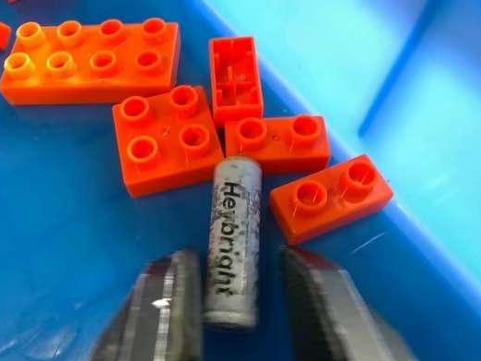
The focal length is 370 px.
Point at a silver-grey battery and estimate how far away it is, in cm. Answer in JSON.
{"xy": [233, 240], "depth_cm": 9.2}
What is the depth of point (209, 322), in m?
0.087
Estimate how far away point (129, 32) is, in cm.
12.8
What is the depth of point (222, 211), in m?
0.098
